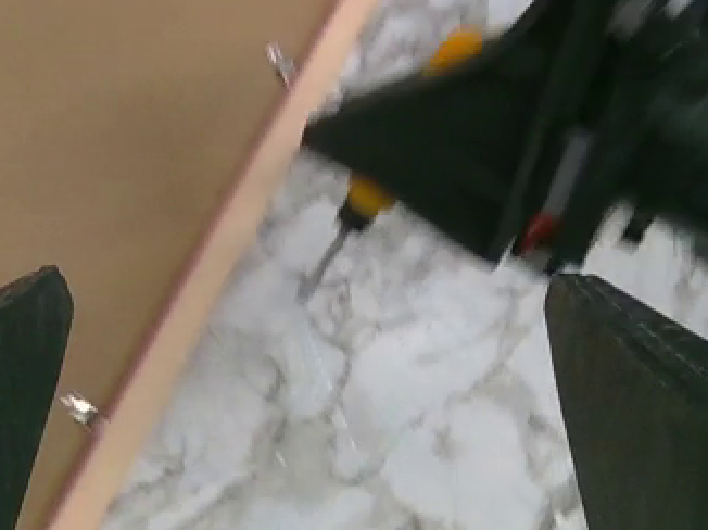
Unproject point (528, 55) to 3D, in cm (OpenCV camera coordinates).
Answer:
(4.8, -5.7, 22.8)

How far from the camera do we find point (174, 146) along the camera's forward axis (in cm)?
36.1

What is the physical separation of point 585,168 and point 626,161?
11 mm

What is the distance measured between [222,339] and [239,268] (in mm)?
32

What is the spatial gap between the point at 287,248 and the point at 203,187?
0.168 ft

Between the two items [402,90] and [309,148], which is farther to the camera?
[309,148]

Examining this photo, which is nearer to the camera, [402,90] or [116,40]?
[402,90]

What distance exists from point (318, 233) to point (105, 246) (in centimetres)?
10.3

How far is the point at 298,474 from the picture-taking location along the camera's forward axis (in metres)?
0.388

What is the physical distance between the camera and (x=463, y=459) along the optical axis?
433 mm

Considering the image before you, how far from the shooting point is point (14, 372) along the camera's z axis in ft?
0.417

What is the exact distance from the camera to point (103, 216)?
343mm

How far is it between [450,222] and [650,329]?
6.02 inches

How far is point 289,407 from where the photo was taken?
38.8 centimetres

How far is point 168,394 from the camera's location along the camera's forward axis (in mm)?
351

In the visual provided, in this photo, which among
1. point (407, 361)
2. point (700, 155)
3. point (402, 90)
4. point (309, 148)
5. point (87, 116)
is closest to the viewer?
point (700, 155)

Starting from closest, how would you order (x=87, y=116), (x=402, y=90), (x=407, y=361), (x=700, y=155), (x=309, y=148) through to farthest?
(x=700, y=155)
(x=402, y=90)
(x=309, y=148)
(x=87, y=116)
(x=407, y=361)

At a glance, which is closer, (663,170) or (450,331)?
(663,170)

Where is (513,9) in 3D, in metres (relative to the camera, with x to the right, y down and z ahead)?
(0.092, -0.146, 0.478)

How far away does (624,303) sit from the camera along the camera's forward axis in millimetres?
126

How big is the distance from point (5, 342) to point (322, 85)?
29.3cm

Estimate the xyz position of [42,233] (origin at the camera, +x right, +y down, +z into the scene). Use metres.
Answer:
(-0.122, -0.013, 0.331)

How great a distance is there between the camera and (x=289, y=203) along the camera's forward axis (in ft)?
1.301
